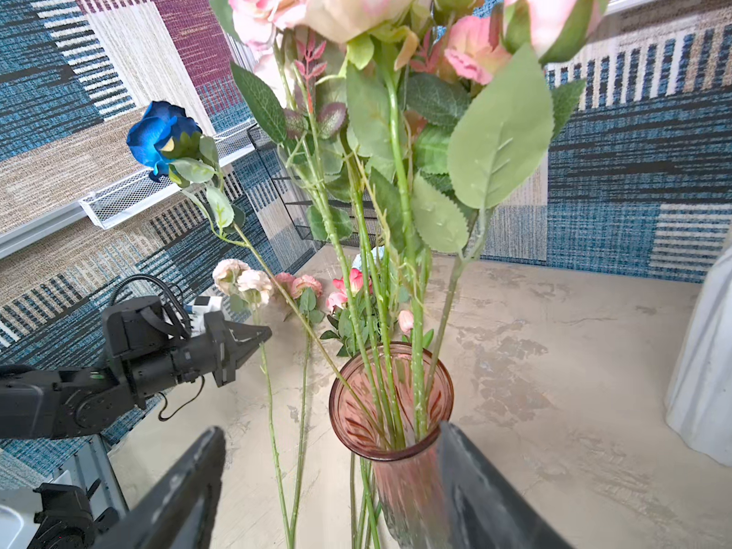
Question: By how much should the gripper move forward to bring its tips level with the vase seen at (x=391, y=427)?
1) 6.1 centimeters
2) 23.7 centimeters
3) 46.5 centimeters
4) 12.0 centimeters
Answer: 4) 12.0 centimeters

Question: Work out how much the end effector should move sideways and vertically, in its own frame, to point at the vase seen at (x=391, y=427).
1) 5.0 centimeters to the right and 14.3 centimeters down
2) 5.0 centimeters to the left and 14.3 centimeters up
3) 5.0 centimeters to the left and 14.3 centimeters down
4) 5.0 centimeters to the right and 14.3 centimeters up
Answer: 1) 5.0 centimeters to the right and 14.3 centimeters down

